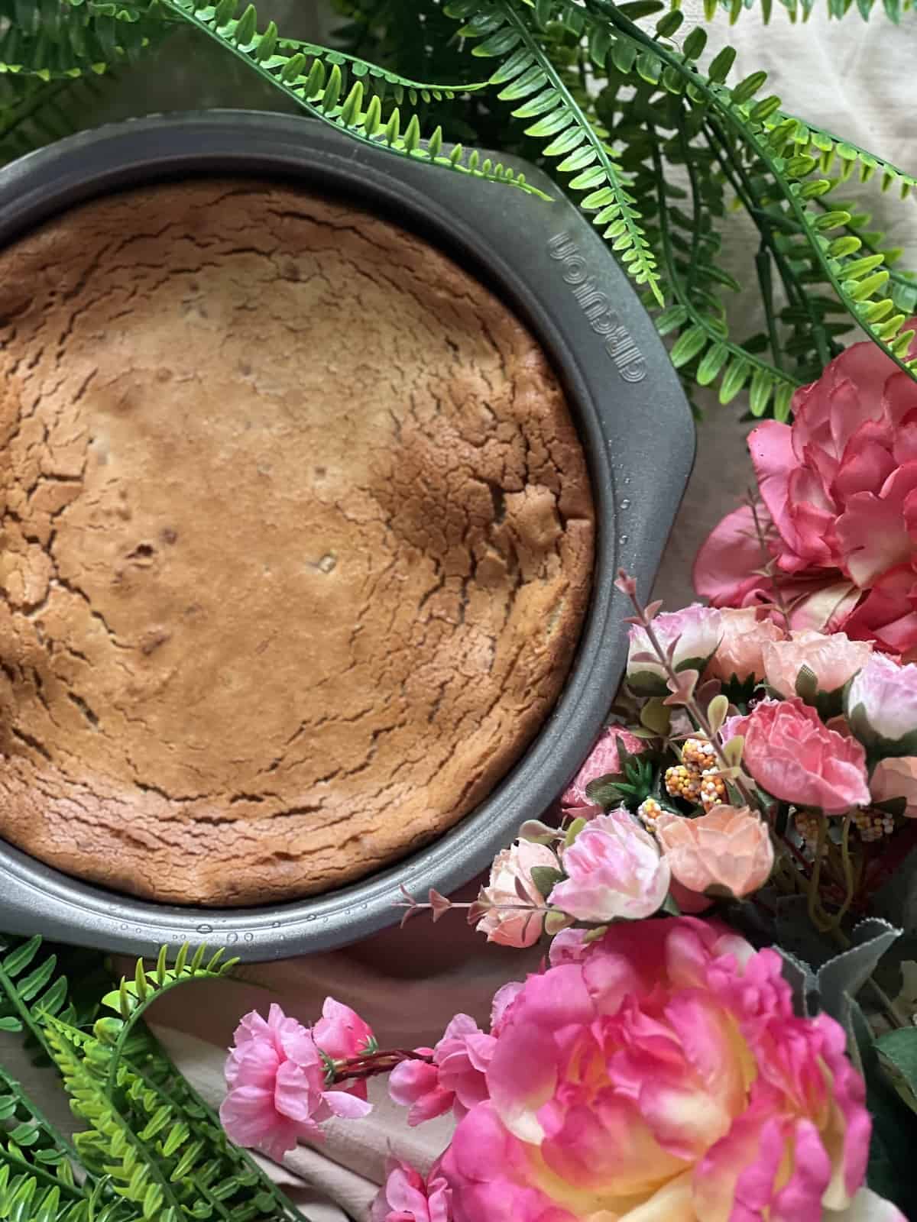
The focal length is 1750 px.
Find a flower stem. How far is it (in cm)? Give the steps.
Location: (374, 1063)
Edge pixels: (330, 1078), (431, 1052)
Size in pixels = sqrt((431 - 330)^2 + (1078 - 1052)^2) = 104 px
Physical size: about 3.2 cm
Distance = focal length * physical size / size in pixels = 1750 * 3.2 / 104 = 53.8 cm
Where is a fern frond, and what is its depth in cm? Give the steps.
Location: (377, 75)
Edge pixels: (277, 46), (477, 92)
Size in pixels = sqrt((477 - 277)^2 + (92 - 46)^2) = 205 px
Physical size: about 7.3 cm
Distance = focal length * physical size / size in pixels = 1750 * 7.3 / 205 = 62.3 cm
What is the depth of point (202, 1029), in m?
0.707
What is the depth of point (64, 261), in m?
0.694
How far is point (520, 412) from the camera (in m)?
0.681
